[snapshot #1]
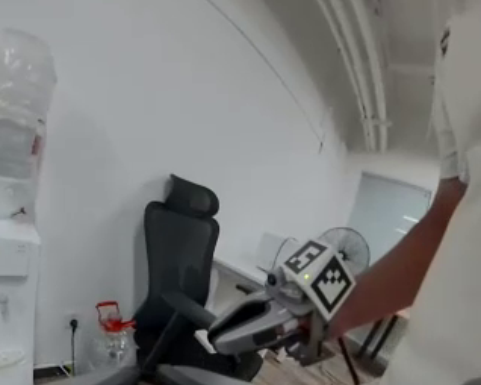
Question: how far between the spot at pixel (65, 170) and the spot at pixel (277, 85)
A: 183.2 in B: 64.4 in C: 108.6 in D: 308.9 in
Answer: B

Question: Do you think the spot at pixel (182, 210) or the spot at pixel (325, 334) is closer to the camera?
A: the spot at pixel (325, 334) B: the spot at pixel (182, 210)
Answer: A

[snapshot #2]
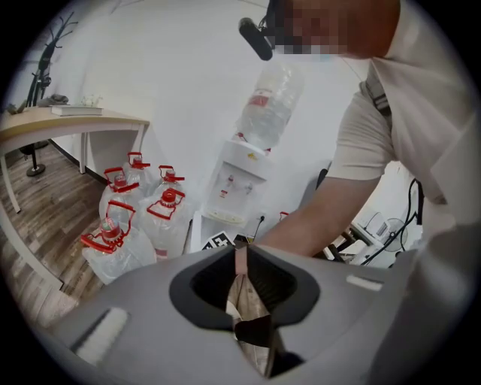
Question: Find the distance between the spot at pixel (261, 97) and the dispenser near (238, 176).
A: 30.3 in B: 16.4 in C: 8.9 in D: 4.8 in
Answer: B

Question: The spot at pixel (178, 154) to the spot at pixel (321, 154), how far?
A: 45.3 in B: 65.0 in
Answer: A

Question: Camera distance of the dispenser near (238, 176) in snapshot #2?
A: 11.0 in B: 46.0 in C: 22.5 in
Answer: C

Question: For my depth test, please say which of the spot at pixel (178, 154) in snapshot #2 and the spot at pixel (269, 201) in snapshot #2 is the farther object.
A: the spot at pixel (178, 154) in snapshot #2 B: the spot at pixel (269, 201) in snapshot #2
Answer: B

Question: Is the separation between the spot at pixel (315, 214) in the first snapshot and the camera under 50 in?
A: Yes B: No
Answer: B

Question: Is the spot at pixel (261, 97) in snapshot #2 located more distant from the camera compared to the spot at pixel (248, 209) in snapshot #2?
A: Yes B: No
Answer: B

